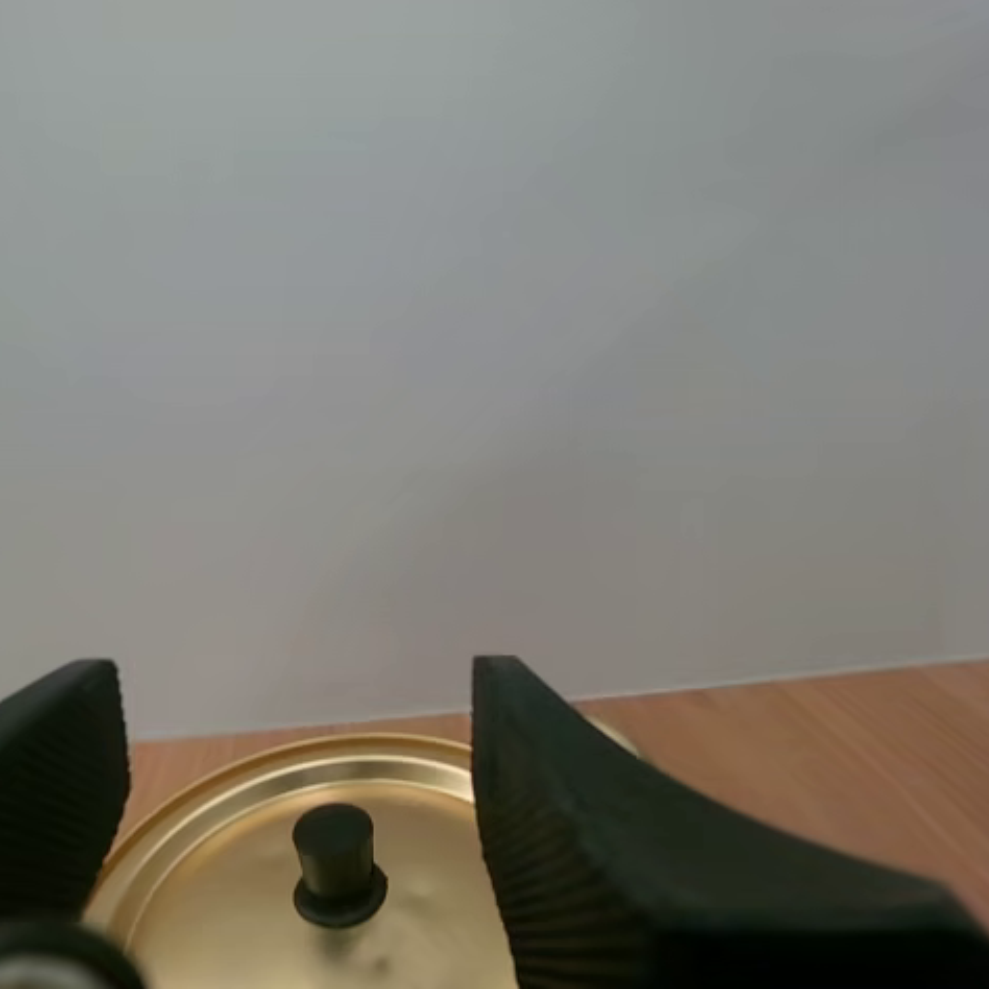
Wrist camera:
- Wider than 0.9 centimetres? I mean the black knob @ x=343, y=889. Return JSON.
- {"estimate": true}
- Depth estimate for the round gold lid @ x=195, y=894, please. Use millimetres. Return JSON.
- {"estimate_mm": 252}
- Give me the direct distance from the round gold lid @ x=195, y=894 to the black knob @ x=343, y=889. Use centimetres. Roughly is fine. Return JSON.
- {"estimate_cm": 5}
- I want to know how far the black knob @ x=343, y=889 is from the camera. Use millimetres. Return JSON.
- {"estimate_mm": 229}
